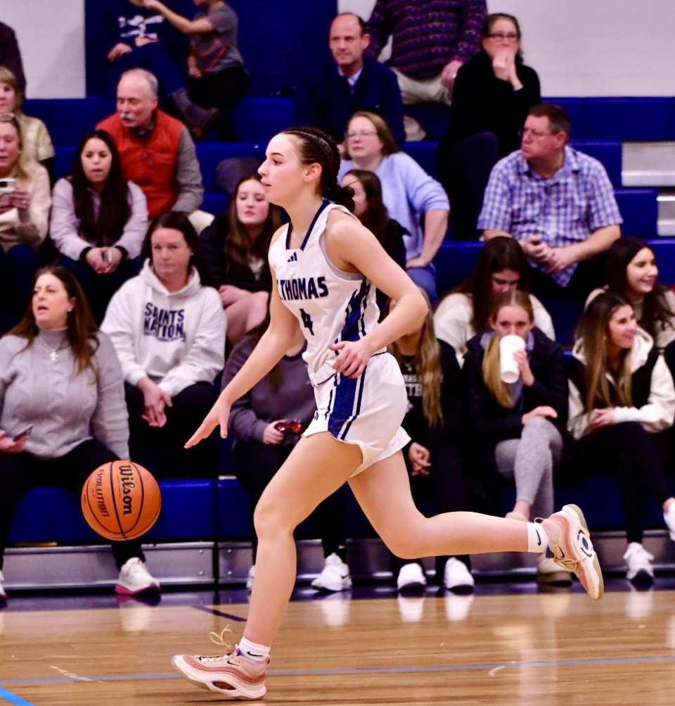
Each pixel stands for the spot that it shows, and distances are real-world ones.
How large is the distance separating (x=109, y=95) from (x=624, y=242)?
5.13m

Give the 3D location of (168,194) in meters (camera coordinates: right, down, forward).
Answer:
(-0.99, -0.93, 14.16)

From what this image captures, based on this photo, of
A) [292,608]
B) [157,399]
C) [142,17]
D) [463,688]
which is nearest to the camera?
[463,688]

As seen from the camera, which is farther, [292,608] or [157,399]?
[157,399]

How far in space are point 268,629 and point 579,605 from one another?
3575 millimetres

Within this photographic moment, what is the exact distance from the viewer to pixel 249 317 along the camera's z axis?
12.6 meters

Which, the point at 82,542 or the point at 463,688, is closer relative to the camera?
the point at 463,688

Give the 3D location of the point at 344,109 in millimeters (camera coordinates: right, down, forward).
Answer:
(42, -1531, 15187)

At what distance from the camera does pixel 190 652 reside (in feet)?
25.7

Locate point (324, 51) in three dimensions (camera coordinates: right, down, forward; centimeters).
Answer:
(-10, -228, 1831)

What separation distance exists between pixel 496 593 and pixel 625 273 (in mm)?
2822

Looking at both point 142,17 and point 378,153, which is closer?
point 378,153

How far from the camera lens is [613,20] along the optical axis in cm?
1873

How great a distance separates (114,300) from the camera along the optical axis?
12375 millimetres

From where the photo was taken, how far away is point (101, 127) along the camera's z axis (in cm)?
1423

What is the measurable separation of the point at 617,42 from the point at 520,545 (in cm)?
1223

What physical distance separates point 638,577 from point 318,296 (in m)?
4.88

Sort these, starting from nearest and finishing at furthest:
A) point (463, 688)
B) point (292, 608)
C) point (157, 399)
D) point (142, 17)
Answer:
point (463, 688)
point (292, 608)
point (157, 399)
point (142, 17)

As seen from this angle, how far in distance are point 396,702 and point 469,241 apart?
28.8 feet

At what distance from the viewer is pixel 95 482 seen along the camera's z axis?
9.73m

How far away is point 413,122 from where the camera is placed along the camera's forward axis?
17047mm

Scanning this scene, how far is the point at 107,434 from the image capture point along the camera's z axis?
11352mm

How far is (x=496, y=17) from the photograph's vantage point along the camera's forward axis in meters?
14.9
